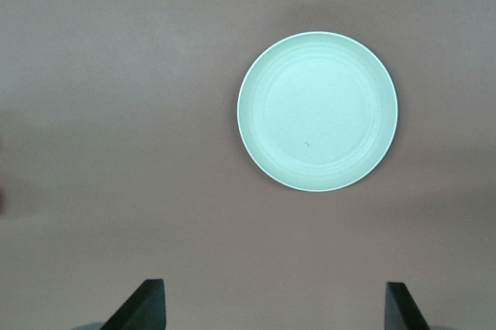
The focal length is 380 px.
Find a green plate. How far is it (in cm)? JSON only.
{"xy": [316, 108], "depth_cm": 54.5}
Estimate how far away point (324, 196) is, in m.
0.572
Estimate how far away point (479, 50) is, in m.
0.526
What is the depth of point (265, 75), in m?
0.535
